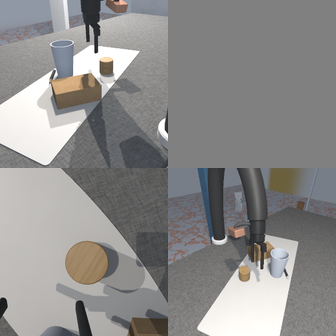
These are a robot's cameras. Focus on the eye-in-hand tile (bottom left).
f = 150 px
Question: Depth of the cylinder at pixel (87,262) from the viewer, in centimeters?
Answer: Somewhere near 15.8 centimeters.

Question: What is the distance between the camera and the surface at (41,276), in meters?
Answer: Around 0.214 meters.

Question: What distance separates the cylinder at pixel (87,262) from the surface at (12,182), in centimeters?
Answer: About 18.3 centimeters, straight-line.

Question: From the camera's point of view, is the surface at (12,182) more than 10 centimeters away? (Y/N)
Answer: Y

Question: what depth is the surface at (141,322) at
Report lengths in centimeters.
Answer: It's 18.4 centimeters away.

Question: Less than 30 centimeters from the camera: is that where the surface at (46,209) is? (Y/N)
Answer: Y

